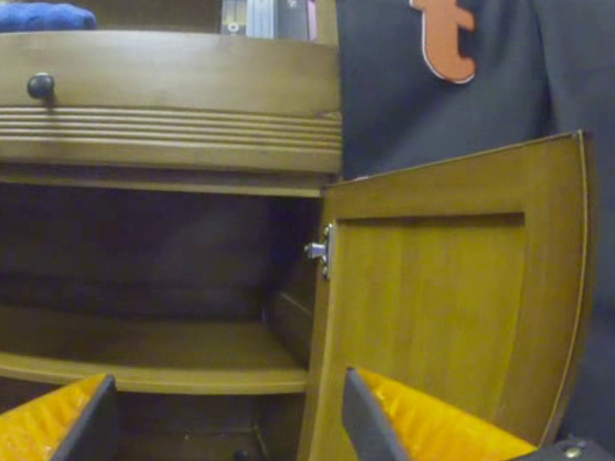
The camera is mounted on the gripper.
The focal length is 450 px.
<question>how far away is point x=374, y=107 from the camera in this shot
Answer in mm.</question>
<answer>861</answer>
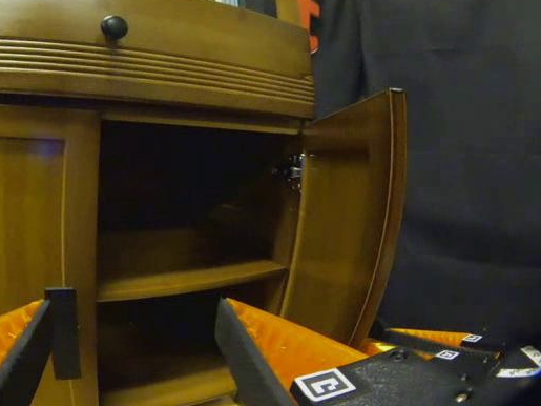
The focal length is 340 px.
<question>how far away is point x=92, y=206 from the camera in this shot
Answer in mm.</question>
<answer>288</answer>
